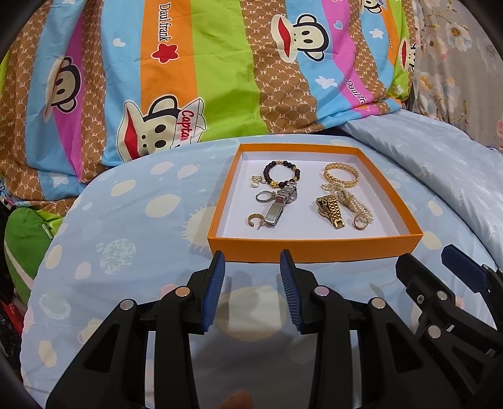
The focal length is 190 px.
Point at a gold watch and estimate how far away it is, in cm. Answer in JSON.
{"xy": [331, 209], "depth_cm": 19.6}
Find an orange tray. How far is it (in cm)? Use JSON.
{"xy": [311, 250], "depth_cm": 14.8}
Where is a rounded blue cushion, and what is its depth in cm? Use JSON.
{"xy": [126, 251], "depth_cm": 17.6}
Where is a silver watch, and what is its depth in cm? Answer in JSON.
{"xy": [279, 204], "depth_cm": 20.8}
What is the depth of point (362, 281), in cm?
13.8
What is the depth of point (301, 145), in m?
0.298
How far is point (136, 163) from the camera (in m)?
0.348
